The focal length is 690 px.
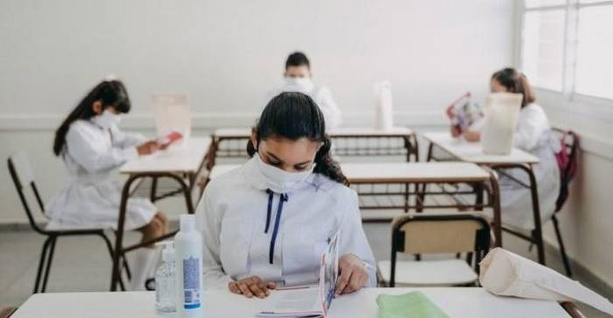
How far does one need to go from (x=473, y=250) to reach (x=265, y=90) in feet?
8.92

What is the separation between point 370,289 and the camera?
164 centimetres

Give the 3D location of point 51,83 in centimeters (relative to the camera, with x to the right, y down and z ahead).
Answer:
(-169, -50, 461)

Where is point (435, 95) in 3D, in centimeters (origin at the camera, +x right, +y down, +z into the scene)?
(88, -44, 478)

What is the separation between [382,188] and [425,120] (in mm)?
552

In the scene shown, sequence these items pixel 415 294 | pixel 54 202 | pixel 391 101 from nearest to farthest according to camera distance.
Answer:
pixel 415 294, pixel 54 202, pixel 391 101

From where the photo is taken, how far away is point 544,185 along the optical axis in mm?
3701

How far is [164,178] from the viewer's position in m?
4.26

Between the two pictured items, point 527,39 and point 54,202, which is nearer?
point 54,202

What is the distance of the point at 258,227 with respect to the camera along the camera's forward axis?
1.71m

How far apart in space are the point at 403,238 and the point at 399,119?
267 centimetres

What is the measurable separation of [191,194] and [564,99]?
2.24 metres

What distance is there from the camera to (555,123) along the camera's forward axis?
163 inches

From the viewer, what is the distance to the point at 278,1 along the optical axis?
15.1ft

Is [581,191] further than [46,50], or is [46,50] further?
[46,50]

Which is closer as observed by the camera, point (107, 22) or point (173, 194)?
point (173, 194)

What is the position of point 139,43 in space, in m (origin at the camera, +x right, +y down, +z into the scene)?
(-1.11, -0.76, 4.59)

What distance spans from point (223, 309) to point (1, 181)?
3.69 meters

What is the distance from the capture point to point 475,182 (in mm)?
3102

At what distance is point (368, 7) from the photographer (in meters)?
4.66

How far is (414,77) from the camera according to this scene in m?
4.76

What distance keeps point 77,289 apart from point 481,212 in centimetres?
228

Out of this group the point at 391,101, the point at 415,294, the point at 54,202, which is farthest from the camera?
the point at 391,101
